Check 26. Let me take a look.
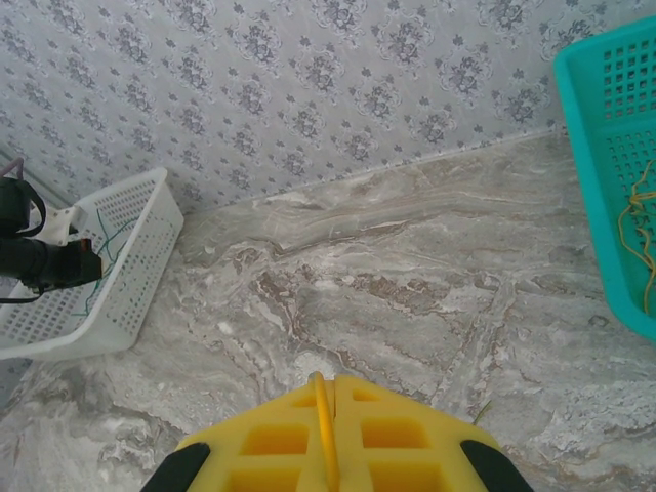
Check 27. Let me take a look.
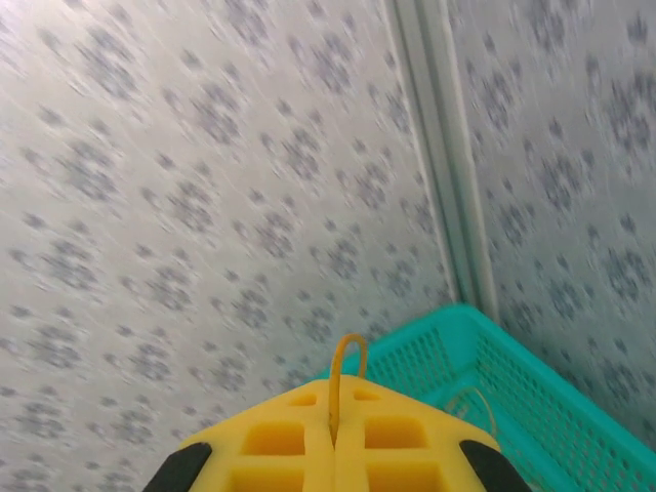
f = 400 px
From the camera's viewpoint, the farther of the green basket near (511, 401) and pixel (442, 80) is the green basket near (511, 401).
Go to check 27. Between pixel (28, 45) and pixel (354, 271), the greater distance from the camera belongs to pixel (354, 271).
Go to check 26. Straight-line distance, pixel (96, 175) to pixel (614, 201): 33.2 inches.
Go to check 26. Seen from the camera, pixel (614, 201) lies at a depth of 16.1 inches.
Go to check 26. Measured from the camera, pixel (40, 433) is 23.1 inches away.
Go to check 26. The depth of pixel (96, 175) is 30.7 inches.
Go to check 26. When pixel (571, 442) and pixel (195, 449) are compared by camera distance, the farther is pixel (571, 442).
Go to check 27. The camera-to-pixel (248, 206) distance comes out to 15.4 inches.
